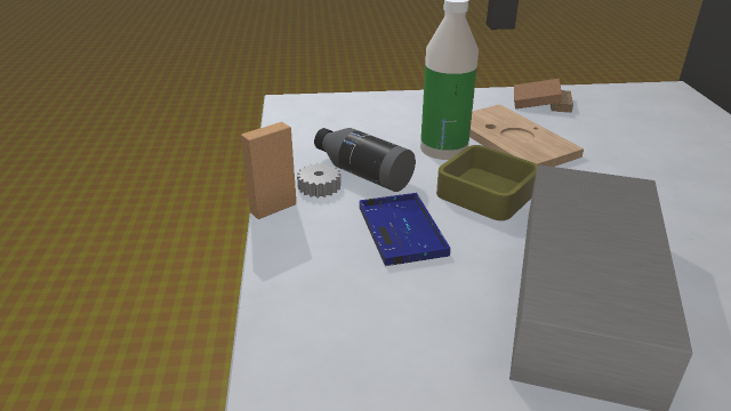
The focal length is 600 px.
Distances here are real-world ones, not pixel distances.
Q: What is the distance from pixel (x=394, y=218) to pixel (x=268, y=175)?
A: 154 millimetres
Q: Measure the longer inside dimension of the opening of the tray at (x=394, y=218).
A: 111 millimetres
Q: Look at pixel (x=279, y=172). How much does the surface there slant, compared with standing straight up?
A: 0 deg
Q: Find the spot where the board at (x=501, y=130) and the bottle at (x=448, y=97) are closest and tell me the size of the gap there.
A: 20 millimetres
